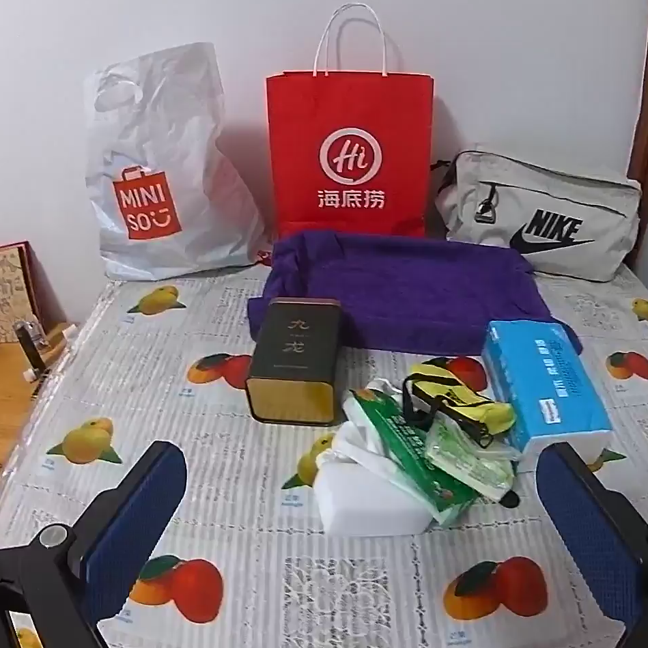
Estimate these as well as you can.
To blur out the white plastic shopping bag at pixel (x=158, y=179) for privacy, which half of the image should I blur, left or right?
left
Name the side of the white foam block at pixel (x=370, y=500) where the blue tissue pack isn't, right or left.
left
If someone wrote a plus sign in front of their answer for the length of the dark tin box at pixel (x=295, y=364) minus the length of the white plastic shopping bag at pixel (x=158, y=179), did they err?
yes
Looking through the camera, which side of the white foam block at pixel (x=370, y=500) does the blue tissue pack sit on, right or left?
right
